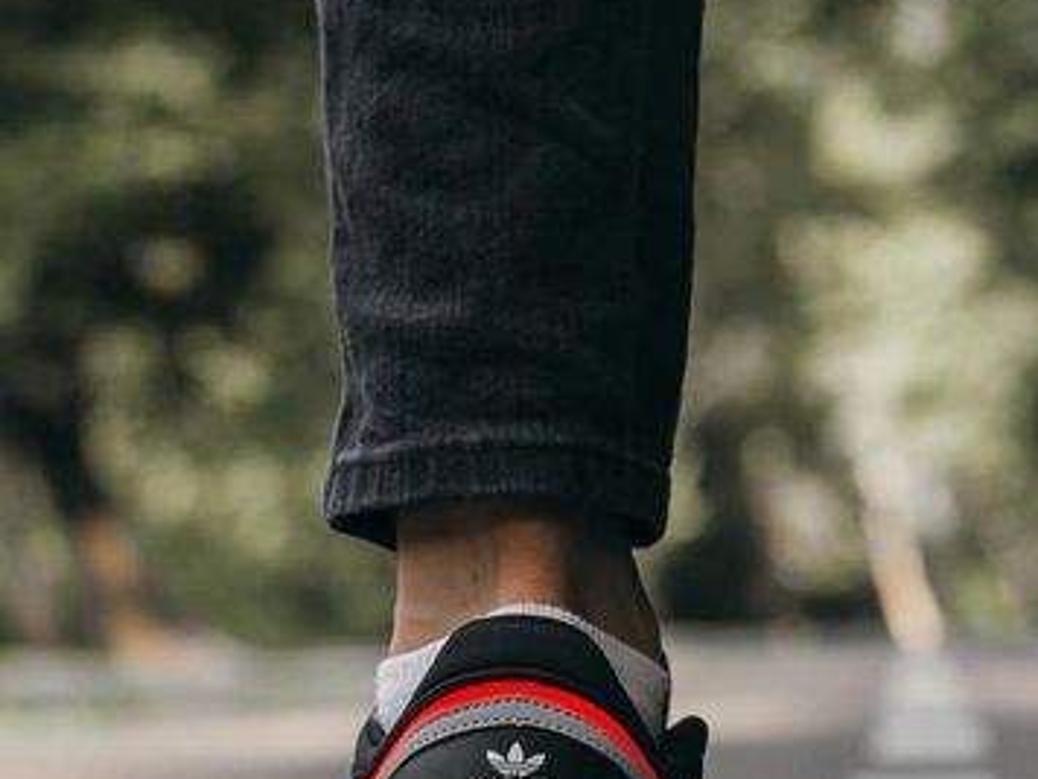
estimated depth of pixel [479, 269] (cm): 113.6
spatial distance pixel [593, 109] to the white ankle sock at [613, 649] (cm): 15.2
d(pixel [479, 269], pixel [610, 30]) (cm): 7.9
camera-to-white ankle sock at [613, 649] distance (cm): 115.6
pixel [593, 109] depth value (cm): 114.6
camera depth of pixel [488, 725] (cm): 112.4
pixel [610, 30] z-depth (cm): 114.8
